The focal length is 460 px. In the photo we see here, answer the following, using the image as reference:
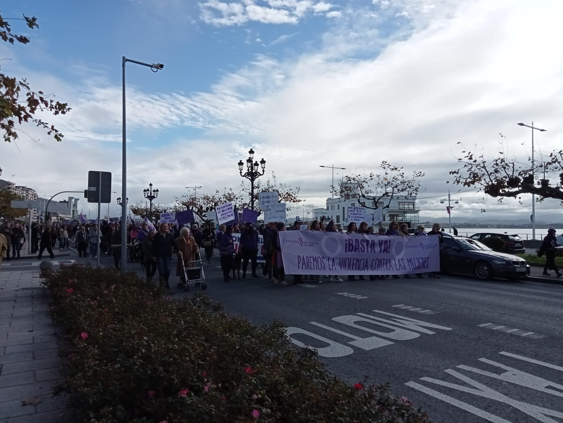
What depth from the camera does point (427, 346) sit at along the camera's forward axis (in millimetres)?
6750

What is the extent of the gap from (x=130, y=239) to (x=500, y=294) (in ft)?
59.3

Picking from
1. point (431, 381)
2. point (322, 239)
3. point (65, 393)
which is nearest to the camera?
point (65, 393)

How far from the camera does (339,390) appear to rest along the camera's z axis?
3352 mm

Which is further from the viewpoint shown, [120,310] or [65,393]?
[120,310]

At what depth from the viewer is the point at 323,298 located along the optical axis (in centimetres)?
1105

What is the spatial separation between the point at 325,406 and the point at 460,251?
14.8 meters

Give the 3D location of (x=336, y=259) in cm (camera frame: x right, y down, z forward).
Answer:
(174, 153, 1478)

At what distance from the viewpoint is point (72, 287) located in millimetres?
8758

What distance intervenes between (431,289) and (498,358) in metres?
6.86

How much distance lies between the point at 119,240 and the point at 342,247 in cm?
893

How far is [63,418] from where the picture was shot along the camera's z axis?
3684 mm

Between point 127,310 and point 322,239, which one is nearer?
point 127,310

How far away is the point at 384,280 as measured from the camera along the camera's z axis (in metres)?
15.1

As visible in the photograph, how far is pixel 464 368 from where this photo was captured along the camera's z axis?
5723mm

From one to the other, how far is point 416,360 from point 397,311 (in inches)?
135

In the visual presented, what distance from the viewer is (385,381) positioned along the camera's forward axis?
17.3ft

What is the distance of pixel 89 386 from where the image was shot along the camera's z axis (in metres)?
3.54

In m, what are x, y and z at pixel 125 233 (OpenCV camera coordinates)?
(-5.78, 0.80, 17.19)

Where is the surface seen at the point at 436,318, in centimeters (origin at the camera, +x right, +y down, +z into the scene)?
(292, 201, 874)

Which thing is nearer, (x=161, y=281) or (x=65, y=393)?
(x=65, y=393)

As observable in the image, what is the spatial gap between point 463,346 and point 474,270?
1013cm

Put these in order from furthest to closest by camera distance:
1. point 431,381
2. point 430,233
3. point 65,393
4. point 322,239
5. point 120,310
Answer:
1. point 430,233
2. point 322,239
3. point 120,310
4. point 431,381
5. point 65,393
